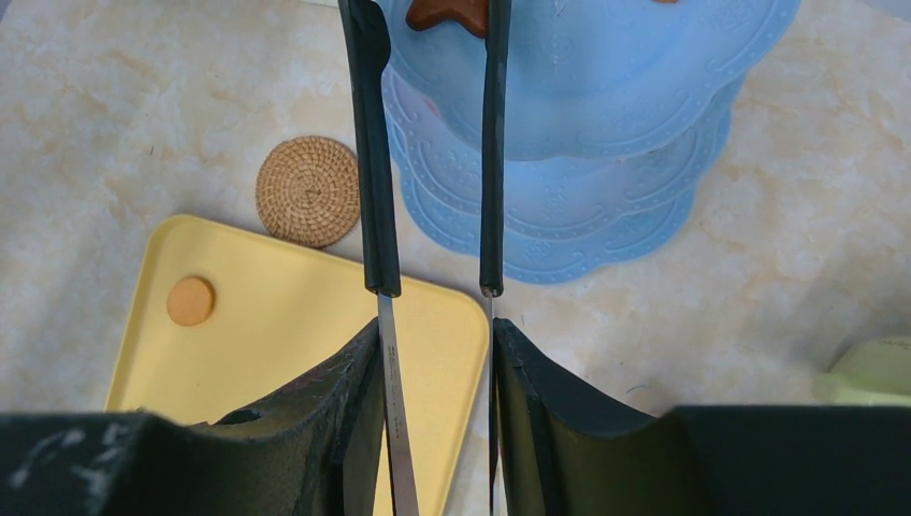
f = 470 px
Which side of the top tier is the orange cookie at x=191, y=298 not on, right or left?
Right.
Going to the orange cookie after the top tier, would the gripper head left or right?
Left.
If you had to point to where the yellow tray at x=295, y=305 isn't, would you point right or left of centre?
Right.
